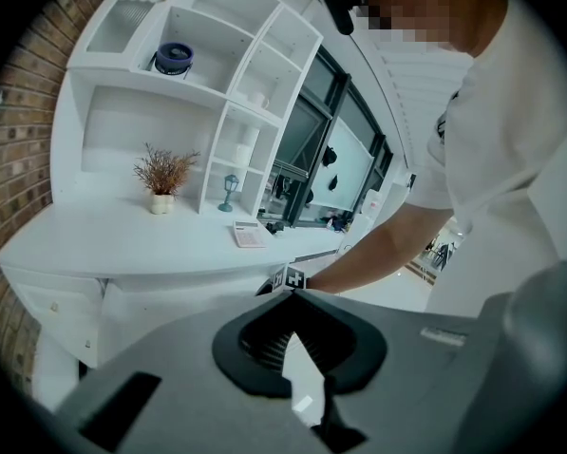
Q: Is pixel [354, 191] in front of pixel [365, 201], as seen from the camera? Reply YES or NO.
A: NO
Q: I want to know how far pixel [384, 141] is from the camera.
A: Estimated at 2.44m.
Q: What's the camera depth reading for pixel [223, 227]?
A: Depth: 0.58m.
